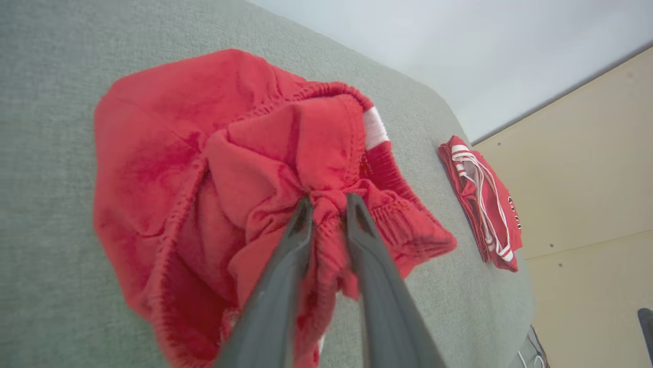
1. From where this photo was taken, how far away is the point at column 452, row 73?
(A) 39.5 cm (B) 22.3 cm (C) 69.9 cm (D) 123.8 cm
C
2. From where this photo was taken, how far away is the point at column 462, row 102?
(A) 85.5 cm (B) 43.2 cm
A
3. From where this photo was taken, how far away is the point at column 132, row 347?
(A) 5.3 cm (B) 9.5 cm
B
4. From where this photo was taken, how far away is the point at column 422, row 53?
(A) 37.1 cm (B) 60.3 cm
B
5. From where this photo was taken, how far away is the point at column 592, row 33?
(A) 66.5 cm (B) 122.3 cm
A
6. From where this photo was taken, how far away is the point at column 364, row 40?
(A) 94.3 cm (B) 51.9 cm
B
